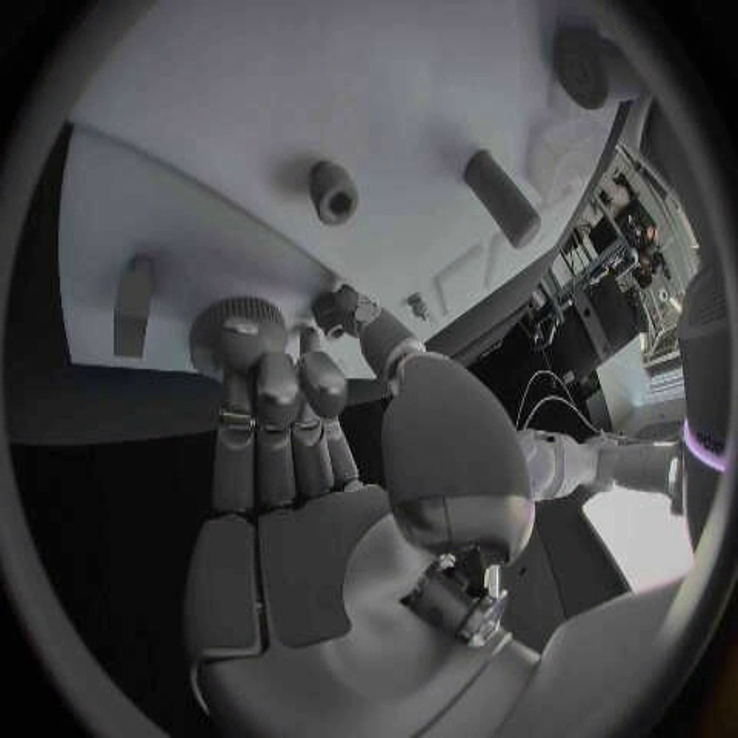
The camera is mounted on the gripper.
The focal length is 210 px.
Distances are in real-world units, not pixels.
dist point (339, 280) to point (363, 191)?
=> A straight line from point (339, 280) to point (363, 191) would be 2.4 in long.
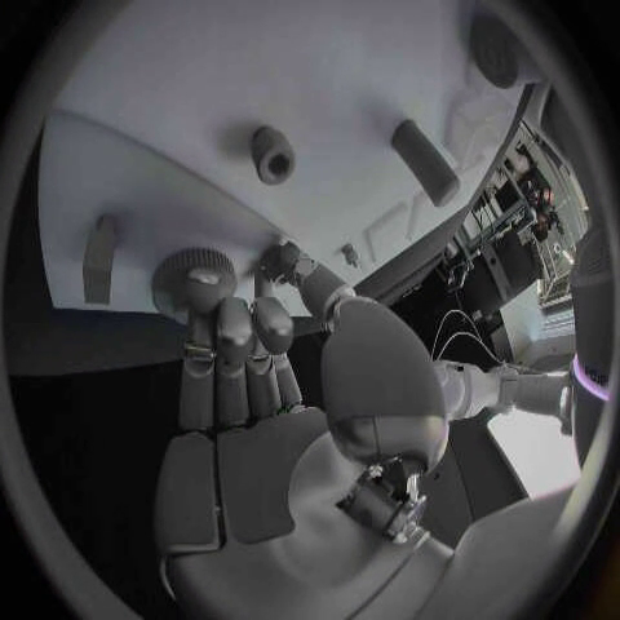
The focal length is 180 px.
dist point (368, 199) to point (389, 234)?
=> A straight line from point (368, 199) to point (389, 234) would be 3.5 in long.
